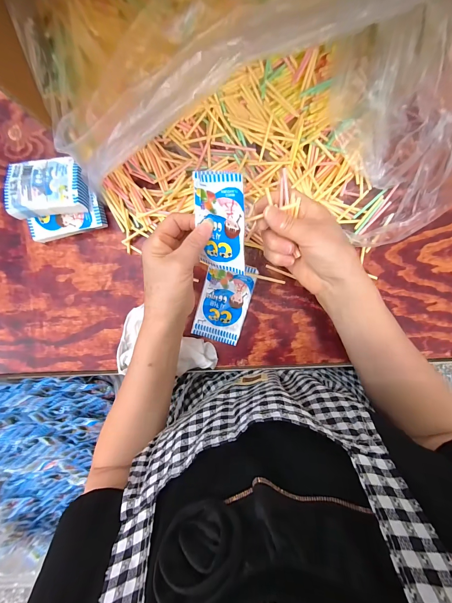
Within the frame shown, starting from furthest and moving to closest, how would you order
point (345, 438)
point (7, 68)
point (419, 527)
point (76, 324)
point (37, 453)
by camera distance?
point (37, 453) → point (76, 324) → point (7, 68) → point (345, 438) → point (419, 527)

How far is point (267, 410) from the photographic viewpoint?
204 millimetres

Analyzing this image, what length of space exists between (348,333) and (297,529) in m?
0.191

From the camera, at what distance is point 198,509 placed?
0.571 ft

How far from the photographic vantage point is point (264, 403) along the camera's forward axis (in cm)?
21.5

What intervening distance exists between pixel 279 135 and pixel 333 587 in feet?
1.403

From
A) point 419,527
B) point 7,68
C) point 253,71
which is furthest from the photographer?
point 253,71

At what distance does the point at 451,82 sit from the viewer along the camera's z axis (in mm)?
236

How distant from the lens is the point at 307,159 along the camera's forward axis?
349 millimetres

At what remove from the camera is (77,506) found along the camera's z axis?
247 mm

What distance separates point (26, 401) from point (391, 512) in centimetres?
55.6

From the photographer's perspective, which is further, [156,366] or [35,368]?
[35,368]

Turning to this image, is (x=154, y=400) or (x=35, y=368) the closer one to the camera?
(x=154, y=400)

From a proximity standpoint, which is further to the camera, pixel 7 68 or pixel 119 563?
pixel 7 68

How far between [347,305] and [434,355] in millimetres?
219

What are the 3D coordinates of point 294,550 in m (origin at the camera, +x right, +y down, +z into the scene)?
(0.039, 0.143, 0.150)

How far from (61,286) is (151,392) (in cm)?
23.2

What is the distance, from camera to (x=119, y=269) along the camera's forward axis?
394 mm

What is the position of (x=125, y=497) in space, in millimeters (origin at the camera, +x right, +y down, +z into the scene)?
(-82, 159, 212)

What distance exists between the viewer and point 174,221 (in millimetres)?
281

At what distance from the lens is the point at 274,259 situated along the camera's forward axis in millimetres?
295

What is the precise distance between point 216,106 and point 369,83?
0.176 m

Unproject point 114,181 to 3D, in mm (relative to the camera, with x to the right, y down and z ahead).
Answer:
(-158, -171, 371)
